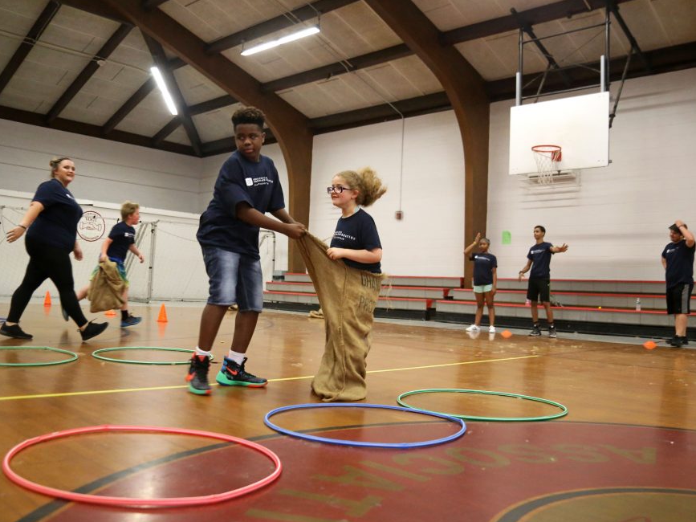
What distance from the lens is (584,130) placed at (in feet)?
33.2

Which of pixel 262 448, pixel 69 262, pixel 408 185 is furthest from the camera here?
pixel 408 185

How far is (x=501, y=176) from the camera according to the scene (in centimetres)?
1365

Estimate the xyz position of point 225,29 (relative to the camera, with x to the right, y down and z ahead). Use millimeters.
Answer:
(-2991, -5688, 14100)

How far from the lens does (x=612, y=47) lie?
37.3ft

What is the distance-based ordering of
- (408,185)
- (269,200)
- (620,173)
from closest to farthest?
(269,200), (620,173), (408,185)

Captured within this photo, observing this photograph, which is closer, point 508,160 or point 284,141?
point 508,160

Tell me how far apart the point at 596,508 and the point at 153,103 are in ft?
63.4

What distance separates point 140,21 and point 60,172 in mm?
9925

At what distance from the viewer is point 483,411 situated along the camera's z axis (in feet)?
10.3

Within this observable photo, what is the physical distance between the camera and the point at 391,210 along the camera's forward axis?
15.9m

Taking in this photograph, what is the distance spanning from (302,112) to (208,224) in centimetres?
1453

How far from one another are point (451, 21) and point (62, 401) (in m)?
11.3

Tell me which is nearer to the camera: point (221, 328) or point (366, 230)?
point (366, 230)

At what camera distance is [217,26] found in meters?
14.1

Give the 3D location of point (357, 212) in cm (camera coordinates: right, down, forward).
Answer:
(6, -30, 350)

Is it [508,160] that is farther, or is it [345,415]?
[508,160]

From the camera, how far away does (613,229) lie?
11.8 meters

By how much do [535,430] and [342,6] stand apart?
11.2 meters

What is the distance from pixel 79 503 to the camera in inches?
64.2

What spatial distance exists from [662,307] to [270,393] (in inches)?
369

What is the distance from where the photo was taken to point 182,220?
1840 centimetres

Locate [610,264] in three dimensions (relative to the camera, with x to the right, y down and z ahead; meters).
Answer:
(5.53, 0.08, 11.80)
